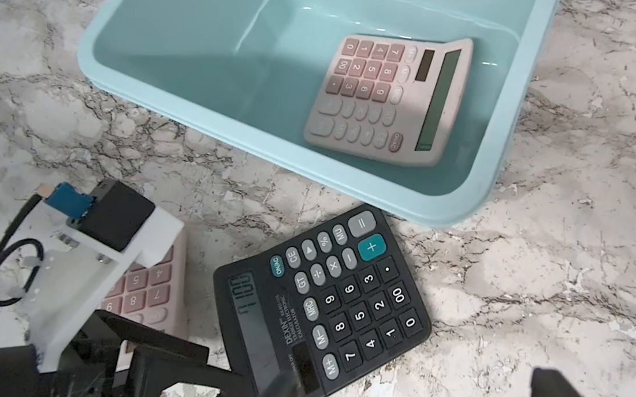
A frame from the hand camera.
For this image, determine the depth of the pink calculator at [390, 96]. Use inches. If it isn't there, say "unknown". 13.6
